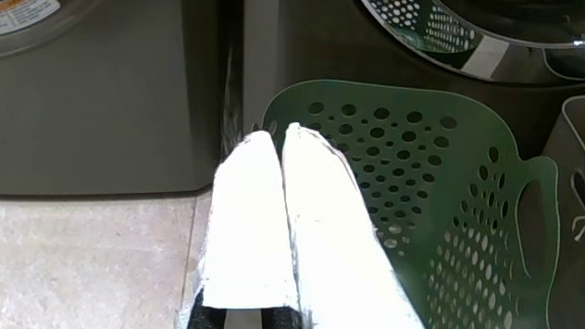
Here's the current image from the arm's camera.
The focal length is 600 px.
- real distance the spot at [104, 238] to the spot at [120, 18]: 36.3 cm
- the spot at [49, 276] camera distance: 85.8 cm
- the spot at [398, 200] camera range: 84.0 cm
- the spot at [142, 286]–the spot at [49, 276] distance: 14.0 cm
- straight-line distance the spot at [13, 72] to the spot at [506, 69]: 61.7 cm
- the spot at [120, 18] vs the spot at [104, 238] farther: The spot at [104, 238]
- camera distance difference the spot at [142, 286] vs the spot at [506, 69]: 12.6 cm
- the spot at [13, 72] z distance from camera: 75.7 cm
